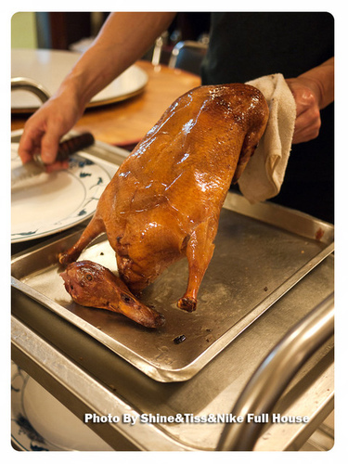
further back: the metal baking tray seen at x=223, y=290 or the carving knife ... the carving knife
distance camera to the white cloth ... 109.5 centimetres
